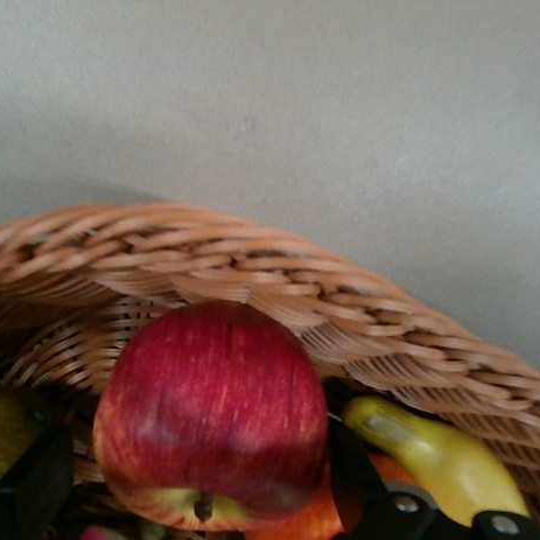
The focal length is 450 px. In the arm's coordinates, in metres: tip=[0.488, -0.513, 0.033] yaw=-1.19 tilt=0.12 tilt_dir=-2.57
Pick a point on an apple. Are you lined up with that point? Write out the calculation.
Apple: pixel (211, 425)
Where the gripper would land: (202, 455)
Error right in the image ≈ 0.005 m
Error up in the image ≈ 0.036 m
Image right, in the arm's axes = (cos(yaw), sin(yaw)) = (cos(-1.19), sin(-1.19)) = (0.372, -0.928)
Image up, in the arm's axes = (-sin(yaw), cos(yaw)) = (0.928, 0.372)
Move = error right * image right + error up * image up = 0.005 * (0.372, -0.928) + 0.036 * (0.928, 0.372) = (0.035, 0.009) m
New position = tip + move = (0.488, -0.513) + (0.035, 0.009) = (0.523, -0.504) m
Length of the move = sqrt(0.035^2 + 0.009^2) = 0.036 m
Lined up (within 0.02 m)? 0.036 >= 0.02, so no
